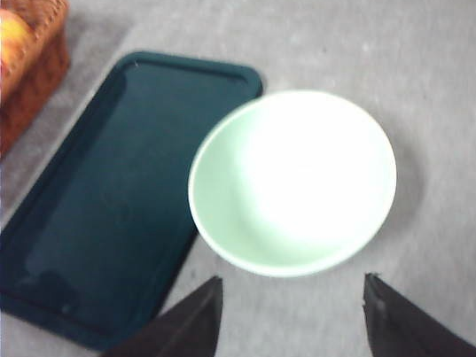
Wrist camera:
Input: Given a 6cm finger opening, is the green bowl @ column 292, row 175 too wide?
Output: yes
Input: The green bowl @ column 292, row 175 is where the dark tray @ column 95, row 242 has to end up. Which way does it move, left or right?
Output: right
Input: The green bowl @ column 292, row 175 won't move. To reach it, does the dark tray @ column 95, row 242 go up or down in the image?
Output: up
